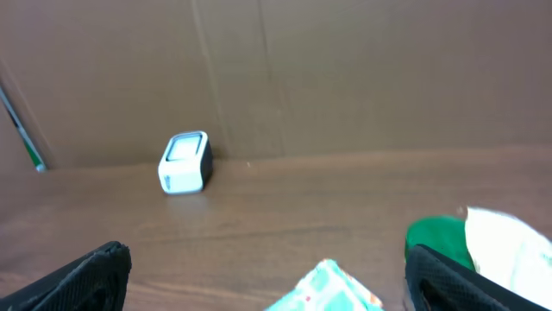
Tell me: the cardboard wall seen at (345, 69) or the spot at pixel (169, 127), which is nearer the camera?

the cardboard wall seen at (345, 69)

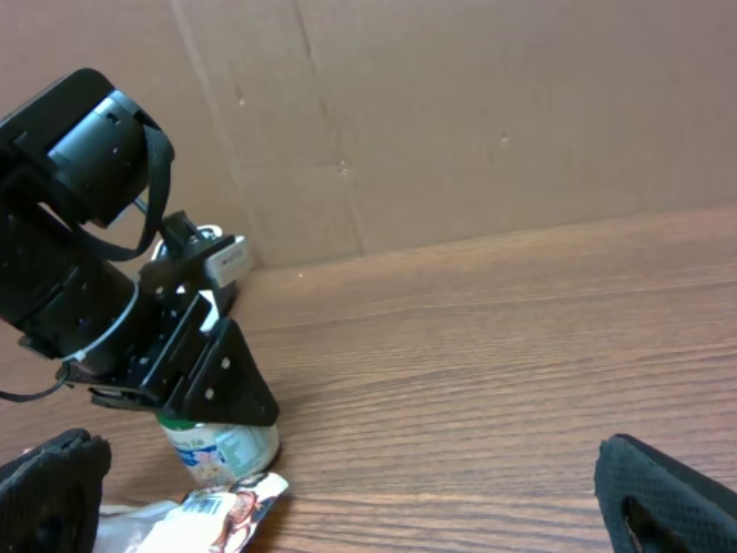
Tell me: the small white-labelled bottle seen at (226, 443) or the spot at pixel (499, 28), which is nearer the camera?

the small white-labelled bottle seen at (226, 443)

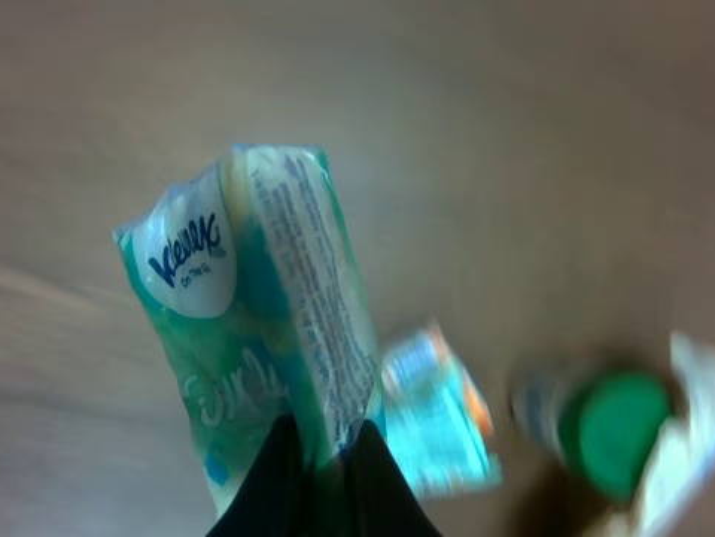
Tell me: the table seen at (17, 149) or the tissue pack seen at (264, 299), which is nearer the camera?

the tissue pack

